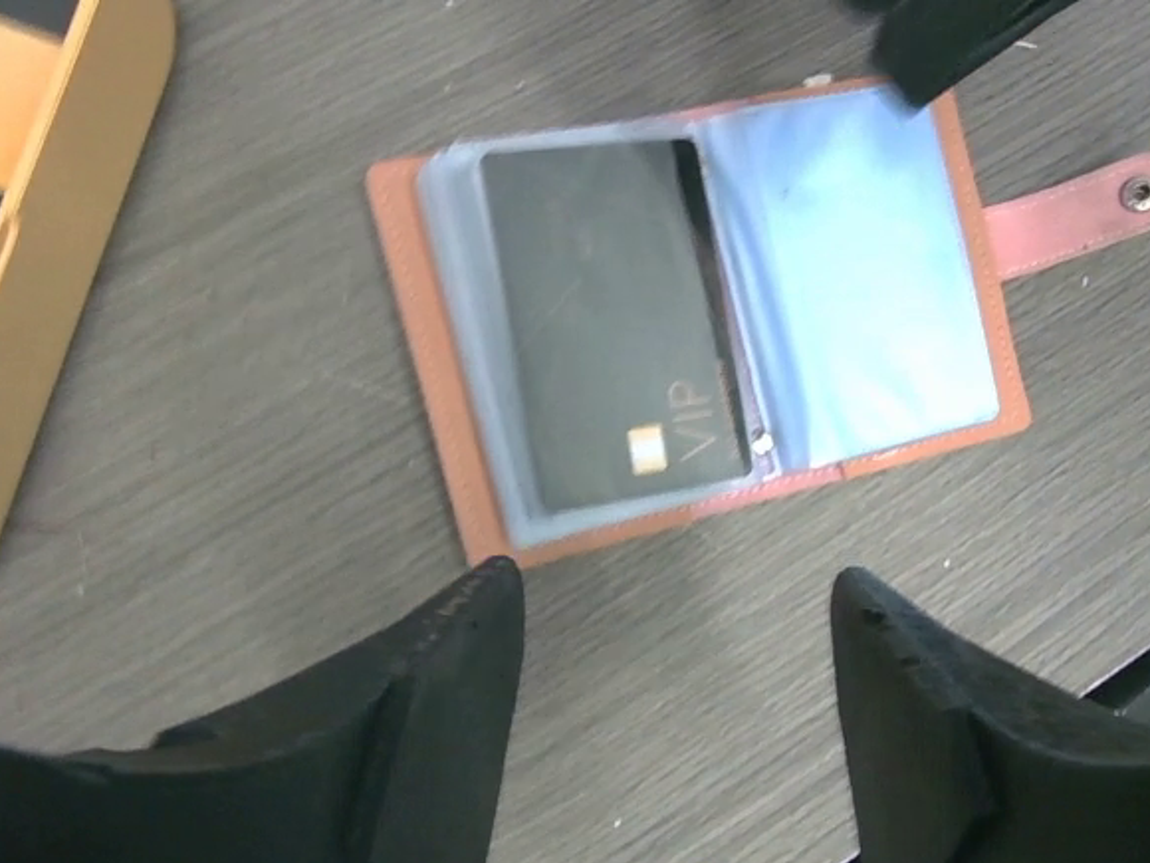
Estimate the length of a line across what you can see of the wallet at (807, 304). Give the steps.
Physical size ≈ 10.2 cm
Edge pixels: (753, 98), (852, 476)
Size in pixels = √((852 − 753)² + (476 − 98)²) = 391 px
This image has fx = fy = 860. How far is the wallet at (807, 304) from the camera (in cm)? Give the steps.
Depth = focal length × physical size ÷ size in pixels = 860 × 10.2 ÷ 391 = 22.4 cm
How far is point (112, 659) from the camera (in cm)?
20.1
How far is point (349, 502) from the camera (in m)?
0.211
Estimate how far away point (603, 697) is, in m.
0.225
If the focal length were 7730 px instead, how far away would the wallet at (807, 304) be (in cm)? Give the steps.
Depth = focal length × physical size ÷ size in pixels = 7730 × 10.2 ÷ 391 = 201.7 cm
